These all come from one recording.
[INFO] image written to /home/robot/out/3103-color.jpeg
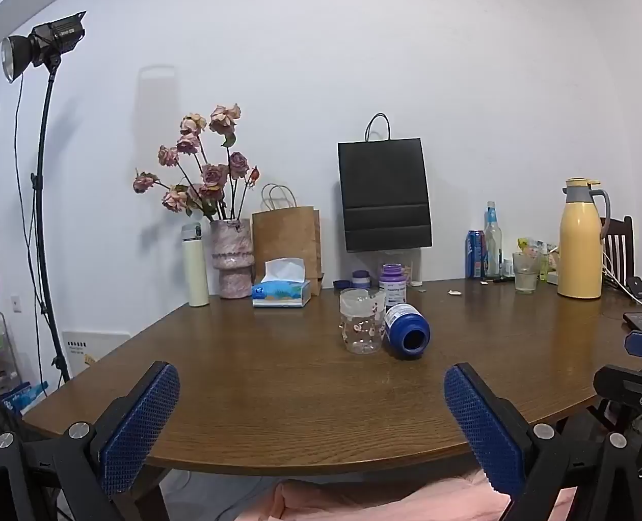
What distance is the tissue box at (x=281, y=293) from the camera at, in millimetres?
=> About 774 mm.
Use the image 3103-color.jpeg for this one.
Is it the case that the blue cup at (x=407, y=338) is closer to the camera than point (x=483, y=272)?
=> Yes.
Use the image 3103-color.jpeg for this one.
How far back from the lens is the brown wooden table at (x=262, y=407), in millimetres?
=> About 326 mm.
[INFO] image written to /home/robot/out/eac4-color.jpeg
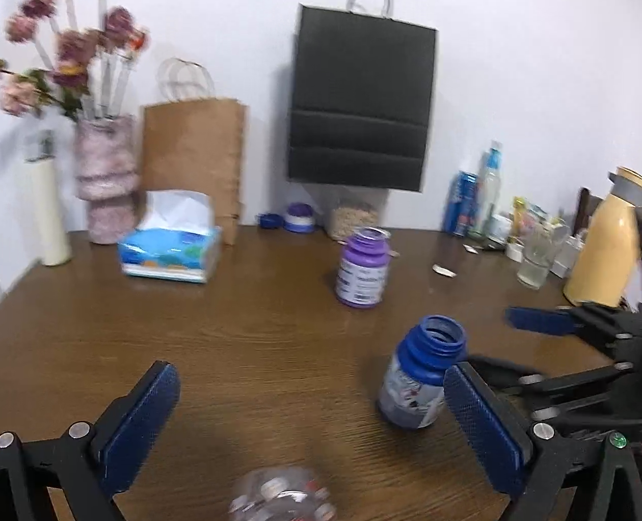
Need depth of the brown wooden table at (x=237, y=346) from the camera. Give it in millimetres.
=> About 326 mm.
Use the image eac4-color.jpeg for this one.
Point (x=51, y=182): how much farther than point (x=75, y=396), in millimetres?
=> About 151 mm.
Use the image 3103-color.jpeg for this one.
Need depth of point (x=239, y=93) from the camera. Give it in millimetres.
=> About 954 mm.
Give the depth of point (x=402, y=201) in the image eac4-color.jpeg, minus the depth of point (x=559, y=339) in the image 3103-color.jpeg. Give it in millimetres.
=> 318 mm.
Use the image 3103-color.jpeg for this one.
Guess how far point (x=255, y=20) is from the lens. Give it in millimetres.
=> About 920 mm.
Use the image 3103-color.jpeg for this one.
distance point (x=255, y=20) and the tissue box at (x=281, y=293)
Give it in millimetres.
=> About 1023 mm.
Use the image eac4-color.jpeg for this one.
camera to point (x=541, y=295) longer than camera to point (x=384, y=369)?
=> Yes.
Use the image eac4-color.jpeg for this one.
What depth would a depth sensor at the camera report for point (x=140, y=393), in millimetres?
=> About 78 mm.
